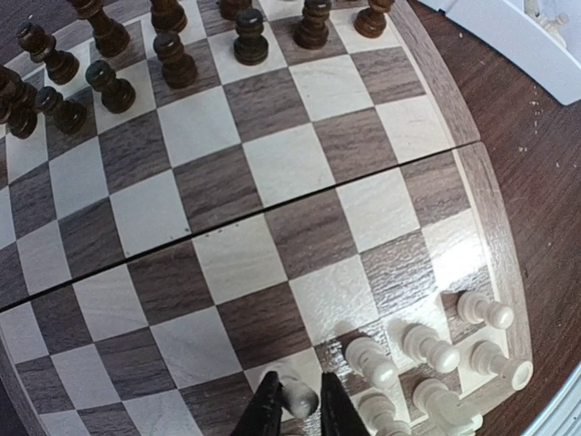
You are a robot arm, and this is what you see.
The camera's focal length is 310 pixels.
Input: Estimate the distance that separates the spot at (415, 331) and the board at pixel (226, 254).
Output: About 3.4 in
Input: Tell me which of the cream pawn at pixel (300, 397) and the board at pixel (226, 254) sits nearer to the lens.
Output: The cream pawn
Input: Quick sanity check: the spot at (415, 331) more than 10 in out from the camera?
Output: No
